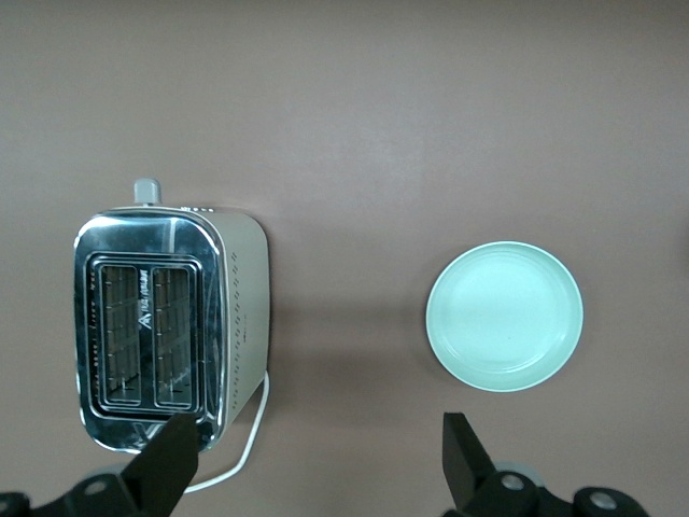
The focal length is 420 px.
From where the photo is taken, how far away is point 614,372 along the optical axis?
1.828 ft

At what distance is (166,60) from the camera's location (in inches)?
21.81

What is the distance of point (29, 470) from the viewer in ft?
2.083

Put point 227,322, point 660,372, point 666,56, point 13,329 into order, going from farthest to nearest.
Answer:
point 13,329 > point 660,372 > point 666,56 > point 227,322

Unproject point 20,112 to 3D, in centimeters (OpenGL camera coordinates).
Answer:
(-45.4, 20.9, -57.5)

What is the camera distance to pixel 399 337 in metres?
0.573

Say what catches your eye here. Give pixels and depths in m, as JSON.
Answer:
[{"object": "mint-green plate", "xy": [504, 315], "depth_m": 0.554}, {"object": "silver toaster", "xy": [167, 323], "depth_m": 0.420}]

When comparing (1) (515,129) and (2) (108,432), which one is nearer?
(2) (108,432)

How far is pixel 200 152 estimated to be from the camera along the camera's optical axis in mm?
565

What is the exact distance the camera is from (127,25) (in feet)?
1.812

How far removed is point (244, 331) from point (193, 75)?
35.1 centimetres

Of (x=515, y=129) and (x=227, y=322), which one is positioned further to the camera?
(x=515, y=129)

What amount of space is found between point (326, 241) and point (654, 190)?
0.427 m

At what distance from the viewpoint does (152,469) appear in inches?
4.59

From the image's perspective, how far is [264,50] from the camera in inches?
21.42

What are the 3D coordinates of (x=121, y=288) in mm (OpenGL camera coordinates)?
(-228, -25, -417)

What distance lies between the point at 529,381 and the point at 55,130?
73.2 cm

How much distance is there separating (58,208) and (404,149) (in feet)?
1.610
